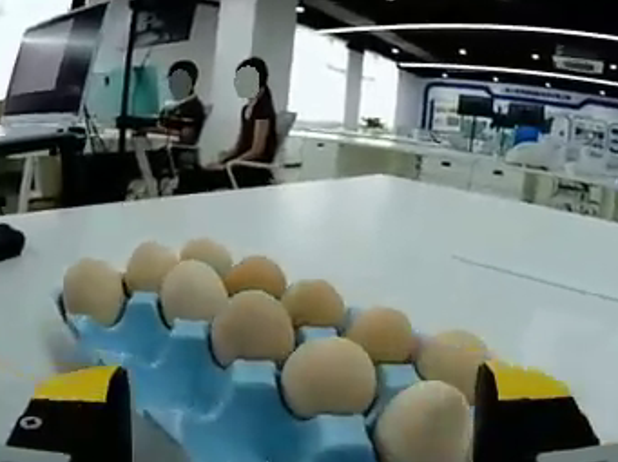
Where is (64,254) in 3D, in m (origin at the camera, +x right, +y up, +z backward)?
(-0.257, -0.031, -0.345)

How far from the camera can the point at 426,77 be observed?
5605mm

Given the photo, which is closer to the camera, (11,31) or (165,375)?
(165,375)

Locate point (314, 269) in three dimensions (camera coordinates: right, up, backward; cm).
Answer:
(0.6, -4.0, -39.6)

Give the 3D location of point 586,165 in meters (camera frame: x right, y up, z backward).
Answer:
(2.313, 0.477, -2.543)

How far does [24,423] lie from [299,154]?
3.53m

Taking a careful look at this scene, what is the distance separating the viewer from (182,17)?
4.877 ft

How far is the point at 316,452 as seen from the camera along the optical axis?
4.90 inches

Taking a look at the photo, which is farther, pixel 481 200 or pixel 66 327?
pixel 481 200

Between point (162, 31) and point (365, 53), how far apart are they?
464.0cm

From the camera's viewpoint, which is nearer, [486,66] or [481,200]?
[481,200]

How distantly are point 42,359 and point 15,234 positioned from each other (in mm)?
202

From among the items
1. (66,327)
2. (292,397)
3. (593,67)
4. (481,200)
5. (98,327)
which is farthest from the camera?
(593,67)

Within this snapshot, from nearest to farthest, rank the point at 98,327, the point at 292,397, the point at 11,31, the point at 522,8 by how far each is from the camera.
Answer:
1. the point at 292,397
2. the point at 98,327
3. the point at 11,31
4. the point at 522,8

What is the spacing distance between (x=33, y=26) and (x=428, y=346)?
1010mm

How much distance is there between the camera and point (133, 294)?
22.5 cm

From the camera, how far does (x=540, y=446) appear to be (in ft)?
0.20

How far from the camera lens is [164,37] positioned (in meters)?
1.54

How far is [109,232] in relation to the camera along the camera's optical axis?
1.403 ft

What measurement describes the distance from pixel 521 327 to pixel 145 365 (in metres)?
0.29

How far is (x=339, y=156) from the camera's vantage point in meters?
3.24

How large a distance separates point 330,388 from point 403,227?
0.46 m

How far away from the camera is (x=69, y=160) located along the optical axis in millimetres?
681
